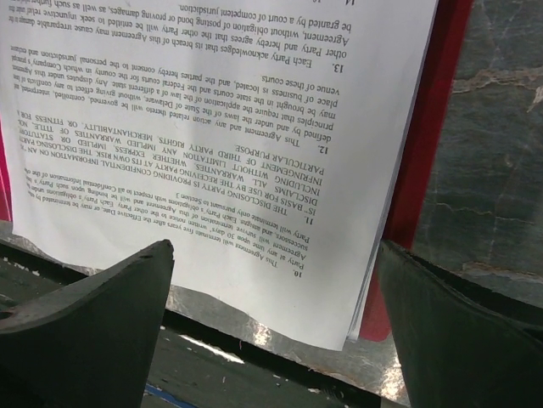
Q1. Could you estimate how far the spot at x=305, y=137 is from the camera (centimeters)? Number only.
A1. 14.3

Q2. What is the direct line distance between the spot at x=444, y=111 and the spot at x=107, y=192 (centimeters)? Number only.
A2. 16.0

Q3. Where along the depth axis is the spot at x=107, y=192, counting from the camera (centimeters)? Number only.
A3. 18.9

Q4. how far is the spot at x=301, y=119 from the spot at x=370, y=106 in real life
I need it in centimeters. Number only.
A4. 2.6

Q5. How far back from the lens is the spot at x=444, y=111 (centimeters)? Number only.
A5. 12.7

